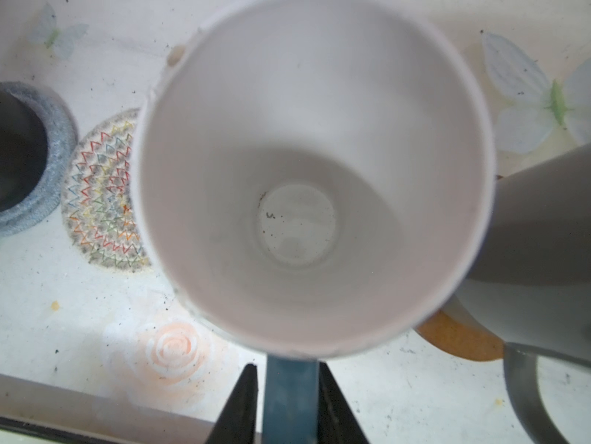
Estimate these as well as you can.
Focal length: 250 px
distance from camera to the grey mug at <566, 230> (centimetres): 7.6
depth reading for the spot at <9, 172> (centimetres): 14.9
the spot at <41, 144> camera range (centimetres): 16.5
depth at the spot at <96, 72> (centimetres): 18.4
